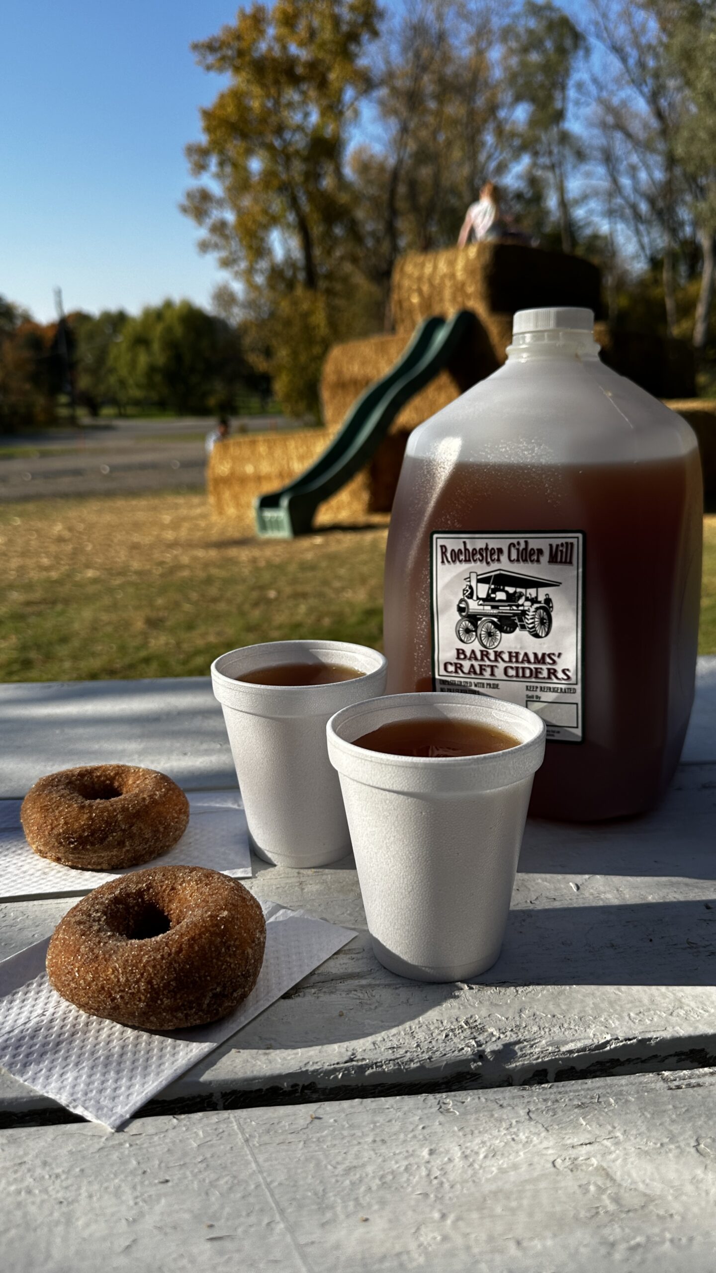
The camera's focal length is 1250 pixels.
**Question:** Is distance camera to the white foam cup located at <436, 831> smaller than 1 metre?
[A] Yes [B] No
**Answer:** A

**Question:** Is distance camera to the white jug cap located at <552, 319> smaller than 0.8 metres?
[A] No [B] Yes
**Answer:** B

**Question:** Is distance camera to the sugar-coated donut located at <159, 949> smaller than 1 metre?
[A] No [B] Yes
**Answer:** B

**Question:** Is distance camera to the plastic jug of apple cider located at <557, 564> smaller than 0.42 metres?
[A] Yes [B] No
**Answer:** B

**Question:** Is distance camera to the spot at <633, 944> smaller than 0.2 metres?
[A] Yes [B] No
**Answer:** B

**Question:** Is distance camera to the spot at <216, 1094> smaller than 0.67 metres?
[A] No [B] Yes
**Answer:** B

